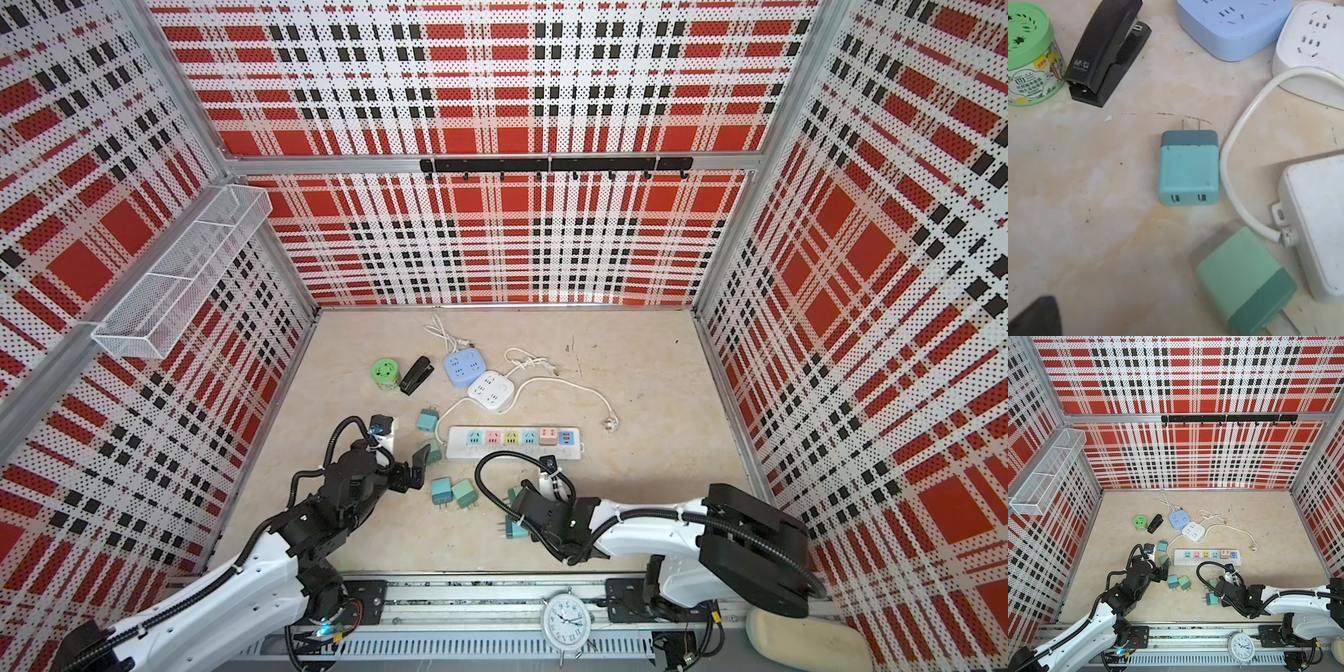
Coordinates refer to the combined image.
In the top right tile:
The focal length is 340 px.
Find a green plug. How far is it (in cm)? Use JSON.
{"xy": [1245, 284], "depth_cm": 18.9}
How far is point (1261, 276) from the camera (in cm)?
19.1
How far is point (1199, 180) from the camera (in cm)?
22.6
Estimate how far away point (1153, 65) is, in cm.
32.2
